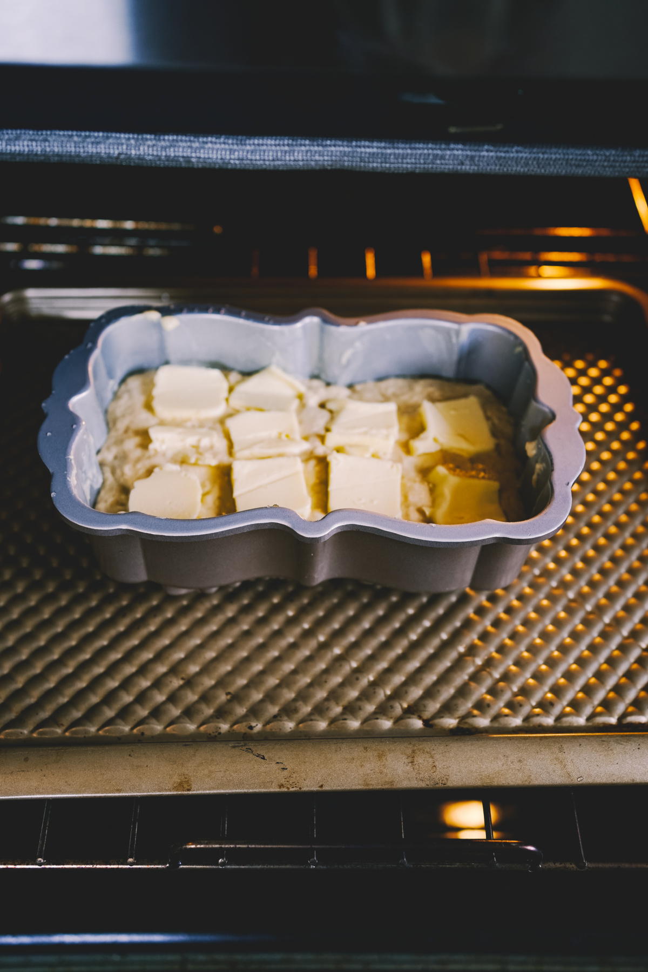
Is the butter pat at (454,427) less than 100 cm out from the lens?
Answer:
Yes.
Is the spot at pixel (613,144) less than 30 cm out from the lens?
Answer:
No.
Is the spot at pixel (622,346) less than 20 cm out from the lens?
Answer:
No.
Is the spot at pixel (495,221) less than 20 cm out from the lens?
Answer:
No.
Is the spot at pixel (480,302) less than 99 cm out from the lens?
Answer:
Yes.
How far from the spot at pixel (480,302) is the butter pat at (454,427), in cm? No need to be exact.
Answer:
12
Calculate the distance from the spot at pixel (622,346) to the spot at pixel (613,144). I need it in cm. No need to be exact.
Answer:
17
